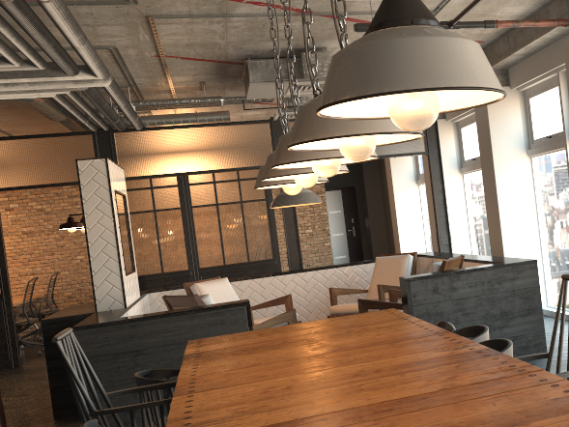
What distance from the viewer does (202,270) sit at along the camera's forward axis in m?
11.7

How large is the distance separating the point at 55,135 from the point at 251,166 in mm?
2139

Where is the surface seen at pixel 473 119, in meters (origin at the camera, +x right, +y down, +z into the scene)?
(2.53, -1.32, 10.97)

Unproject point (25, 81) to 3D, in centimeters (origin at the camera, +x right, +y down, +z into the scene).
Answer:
(-189, -101, 718)

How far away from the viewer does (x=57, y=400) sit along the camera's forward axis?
296 inches

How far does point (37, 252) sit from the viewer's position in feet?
49.9

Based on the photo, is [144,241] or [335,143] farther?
[144,241]

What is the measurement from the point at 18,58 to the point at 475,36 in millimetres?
4093

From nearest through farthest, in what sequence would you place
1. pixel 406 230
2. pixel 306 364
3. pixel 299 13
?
1. pixel 306 364
2. pixel 299 13
3. pixel 406 230

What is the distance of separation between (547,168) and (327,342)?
5436 mm

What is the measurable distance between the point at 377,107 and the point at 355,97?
303 millimetres

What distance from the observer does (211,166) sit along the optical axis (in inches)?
421

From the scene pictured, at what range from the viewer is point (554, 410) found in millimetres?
2009

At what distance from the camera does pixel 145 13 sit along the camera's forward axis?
22.3 ft

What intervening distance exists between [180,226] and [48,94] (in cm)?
402

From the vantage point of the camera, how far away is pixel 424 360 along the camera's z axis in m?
3.03

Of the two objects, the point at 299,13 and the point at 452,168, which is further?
the point at 452,168

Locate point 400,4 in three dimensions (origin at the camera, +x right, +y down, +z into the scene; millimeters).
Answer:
(207, -388, 1505)

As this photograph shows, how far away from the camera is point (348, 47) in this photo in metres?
1.47

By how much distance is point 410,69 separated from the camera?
1389 mm

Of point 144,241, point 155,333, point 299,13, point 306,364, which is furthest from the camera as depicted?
point 144,241

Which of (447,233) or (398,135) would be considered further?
(447,233)

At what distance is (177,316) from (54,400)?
1.70 m
